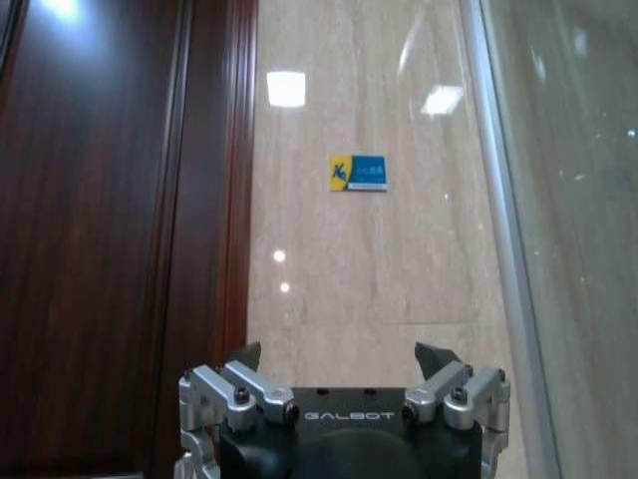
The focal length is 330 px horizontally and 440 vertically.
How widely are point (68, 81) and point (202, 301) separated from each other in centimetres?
54.0

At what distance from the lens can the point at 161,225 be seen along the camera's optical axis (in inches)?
28.41

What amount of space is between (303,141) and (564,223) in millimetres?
490

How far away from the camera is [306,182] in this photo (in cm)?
65.4

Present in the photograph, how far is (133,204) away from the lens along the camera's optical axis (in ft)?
2.386

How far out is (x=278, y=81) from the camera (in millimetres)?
705

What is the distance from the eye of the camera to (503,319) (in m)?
0.634

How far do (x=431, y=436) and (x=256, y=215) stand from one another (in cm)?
54.4

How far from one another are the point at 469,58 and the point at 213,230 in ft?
2.210

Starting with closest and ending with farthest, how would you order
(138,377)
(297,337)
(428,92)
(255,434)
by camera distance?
(255,434) < (297,337) < (138,377) < (428,92)

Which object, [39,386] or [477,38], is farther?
[477,38]

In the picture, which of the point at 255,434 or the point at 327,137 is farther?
the point at 327,137

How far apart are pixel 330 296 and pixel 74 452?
52.7cm

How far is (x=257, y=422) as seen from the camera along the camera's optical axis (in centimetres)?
12.6

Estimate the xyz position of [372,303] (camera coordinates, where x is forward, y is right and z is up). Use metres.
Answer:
(0.610, 0.094, -0.083)

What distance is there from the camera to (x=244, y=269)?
595 millimetres

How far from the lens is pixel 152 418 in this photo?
0.628 metres

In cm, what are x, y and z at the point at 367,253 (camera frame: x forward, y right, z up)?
(63.3, 8.8, -1.3)

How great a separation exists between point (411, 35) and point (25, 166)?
0.912m

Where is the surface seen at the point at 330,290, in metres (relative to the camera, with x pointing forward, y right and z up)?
(0.607, 0.015, -0.065)

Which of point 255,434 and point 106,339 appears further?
point 106,339

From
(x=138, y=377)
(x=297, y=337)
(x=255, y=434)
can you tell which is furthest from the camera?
(x=138, y=377)

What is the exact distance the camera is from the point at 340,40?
74.8cm
